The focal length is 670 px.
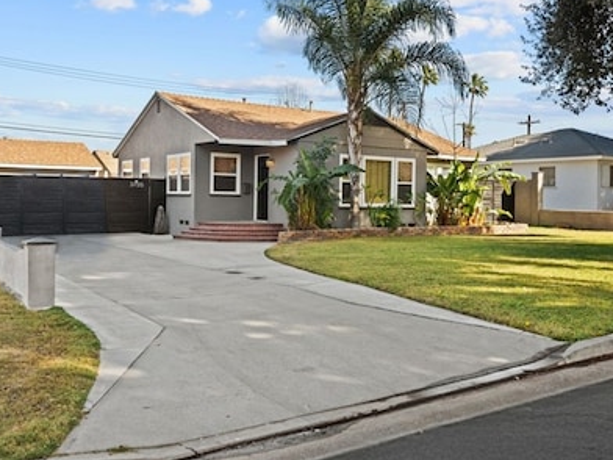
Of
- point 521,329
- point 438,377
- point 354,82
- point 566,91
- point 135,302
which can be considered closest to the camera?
point 438,377

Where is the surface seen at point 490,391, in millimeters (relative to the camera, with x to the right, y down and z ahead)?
(1569, 1376, 5707)

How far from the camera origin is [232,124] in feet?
70.4

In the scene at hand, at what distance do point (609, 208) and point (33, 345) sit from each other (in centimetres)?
2747

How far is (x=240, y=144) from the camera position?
19.9 meters

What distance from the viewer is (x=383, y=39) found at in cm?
1842

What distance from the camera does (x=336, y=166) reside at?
20313mm

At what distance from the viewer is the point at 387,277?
10768 millimetres

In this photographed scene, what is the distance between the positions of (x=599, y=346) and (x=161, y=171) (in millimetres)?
18481

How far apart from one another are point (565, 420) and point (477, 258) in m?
8.59

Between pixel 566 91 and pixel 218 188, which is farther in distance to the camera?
pixel 218 188

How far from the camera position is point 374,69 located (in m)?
18.8

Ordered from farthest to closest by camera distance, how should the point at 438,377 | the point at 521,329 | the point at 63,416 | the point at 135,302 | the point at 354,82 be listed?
the point at 354,82, the point at 135,302, the point at 521,329, the point at 438,377, the point at 63,416

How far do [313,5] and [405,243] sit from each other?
23.6 feet

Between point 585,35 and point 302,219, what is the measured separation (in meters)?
8.93

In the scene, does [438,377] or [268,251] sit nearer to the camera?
[438,377]

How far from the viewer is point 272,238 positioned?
19.3 meters

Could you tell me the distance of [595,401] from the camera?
5.36 metres

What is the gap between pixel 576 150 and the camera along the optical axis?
96.7 feet

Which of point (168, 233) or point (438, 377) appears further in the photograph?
point (168, 233)

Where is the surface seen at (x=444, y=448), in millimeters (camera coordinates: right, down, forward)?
(912, 1427, 4432)

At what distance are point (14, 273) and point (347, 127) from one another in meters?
12.5

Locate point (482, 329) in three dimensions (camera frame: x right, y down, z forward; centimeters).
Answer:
(199, 112, 752)
